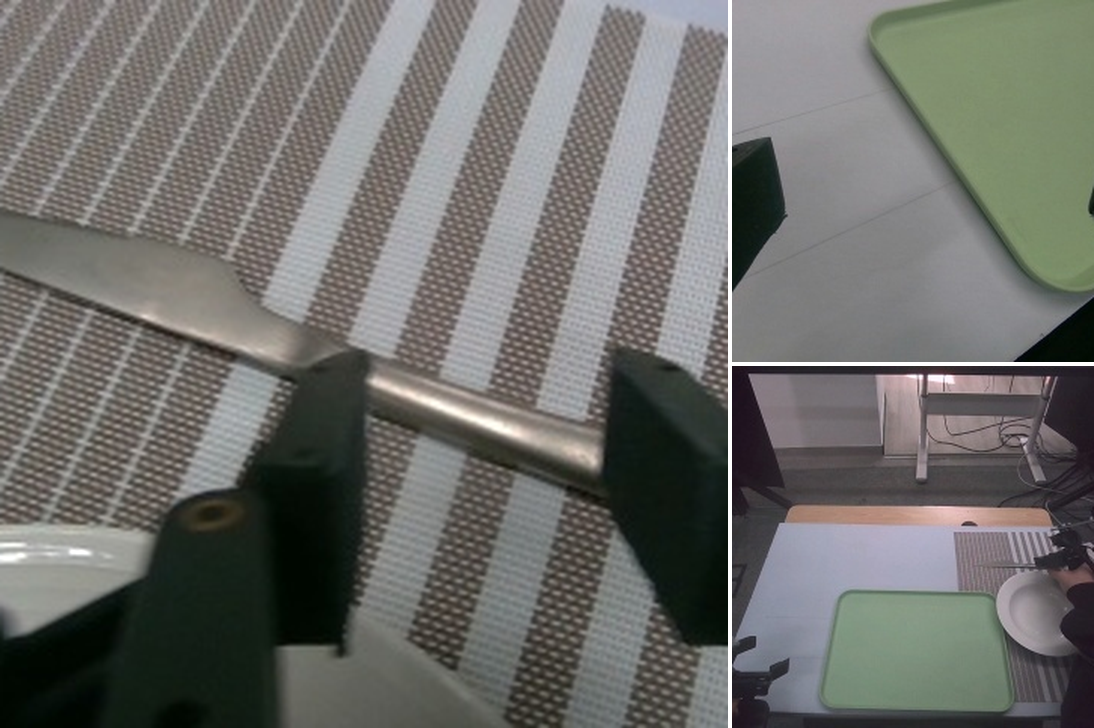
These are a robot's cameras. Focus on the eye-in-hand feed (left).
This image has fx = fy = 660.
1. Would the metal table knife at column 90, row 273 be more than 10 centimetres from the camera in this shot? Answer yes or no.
yes
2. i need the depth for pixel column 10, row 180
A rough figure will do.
roughly 17 centimetres
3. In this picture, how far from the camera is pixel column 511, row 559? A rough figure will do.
roughly 13 centimetres
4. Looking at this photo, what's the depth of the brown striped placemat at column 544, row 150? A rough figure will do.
roughly 16 centimetres
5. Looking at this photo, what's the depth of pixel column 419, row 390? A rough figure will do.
roughly 14 centimetres
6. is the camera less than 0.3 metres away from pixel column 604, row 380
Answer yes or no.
yes
